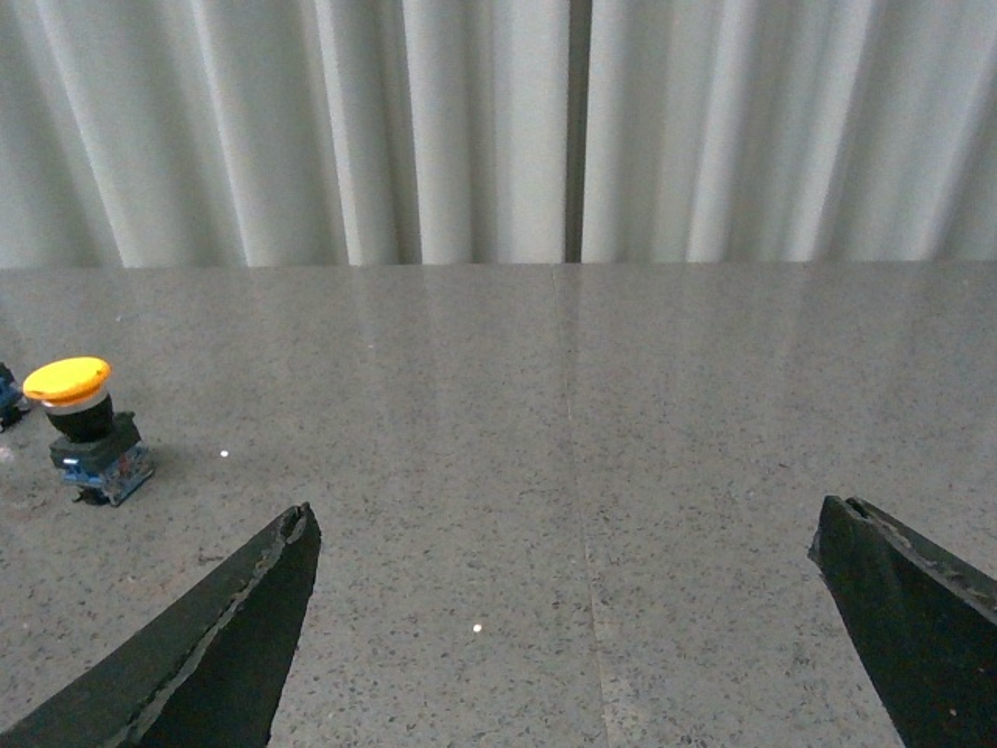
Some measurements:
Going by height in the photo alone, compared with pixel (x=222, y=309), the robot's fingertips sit lower.
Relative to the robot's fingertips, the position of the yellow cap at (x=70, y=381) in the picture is higher.
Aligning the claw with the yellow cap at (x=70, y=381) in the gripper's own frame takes 228 mm to the left and 88 mm down.
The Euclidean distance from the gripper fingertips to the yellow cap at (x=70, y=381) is 314 mm.
